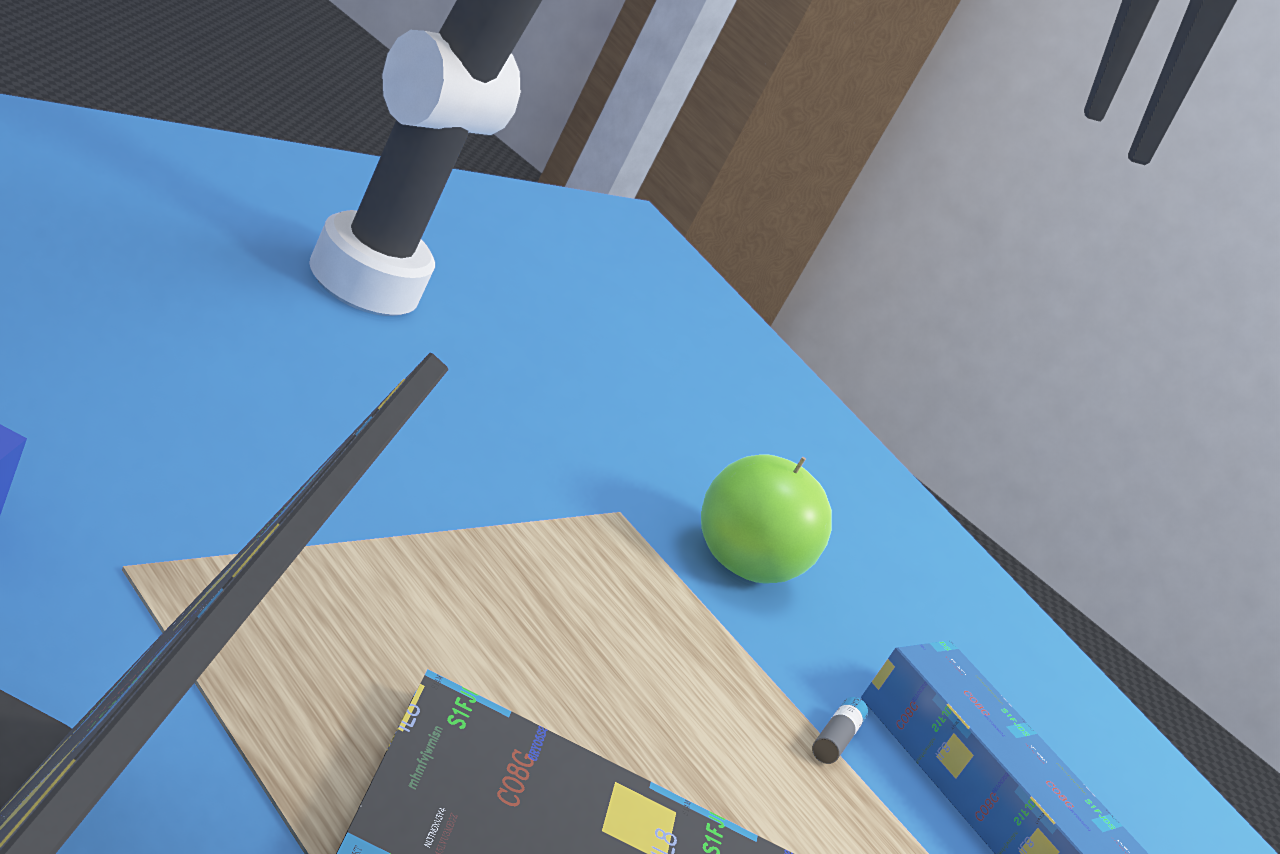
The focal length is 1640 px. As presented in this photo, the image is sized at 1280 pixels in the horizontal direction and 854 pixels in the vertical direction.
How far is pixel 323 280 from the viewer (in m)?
0.98

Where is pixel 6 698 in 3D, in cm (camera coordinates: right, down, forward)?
(-23.1, 9.9, 59.8)

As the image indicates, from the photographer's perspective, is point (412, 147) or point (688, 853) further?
point (412, 147)

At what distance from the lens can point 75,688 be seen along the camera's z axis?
63.4cm

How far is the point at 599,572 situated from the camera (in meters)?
0.87

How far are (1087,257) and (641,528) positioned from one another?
2.47 metres

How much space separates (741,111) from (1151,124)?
2.47 metres

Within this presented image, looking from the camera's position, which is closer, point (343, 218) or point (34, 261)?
point (34, 261)

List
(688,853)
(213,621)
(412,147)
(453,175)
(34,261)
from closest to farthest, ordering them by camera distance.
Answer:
(213,621) < (688,853) < (34,261) < (412,147) < (453,175)

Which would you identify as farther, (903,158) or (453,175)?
(903,158)

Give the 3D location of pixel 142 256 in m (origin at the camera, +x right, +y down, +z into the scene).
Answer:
(-0.280, -0.096, 0.922)

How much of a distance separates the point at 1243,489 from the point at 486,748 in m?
2.69

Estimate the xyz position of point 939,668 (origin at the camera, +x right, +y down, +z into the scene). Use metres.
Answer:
(0.159, 0.128, 0.872)

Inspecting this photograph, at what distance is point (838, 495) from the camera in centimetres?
107.8

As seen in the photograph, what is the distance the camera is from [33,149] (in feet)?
3.16

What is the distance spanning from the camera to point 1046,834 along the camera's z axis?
2.634ft

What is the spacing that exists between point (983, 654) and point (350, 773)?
46.2 cm

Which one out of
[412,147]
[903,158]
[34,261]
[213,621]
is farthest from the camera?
[903,158]

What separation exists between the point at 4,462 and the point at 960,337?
2.88 m

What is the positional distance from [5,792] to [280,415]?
32.0cm

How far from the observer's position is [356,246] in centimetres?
97.2

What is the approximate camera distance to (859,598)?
97.7cm

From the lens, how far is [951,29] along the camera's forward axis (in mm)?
3302
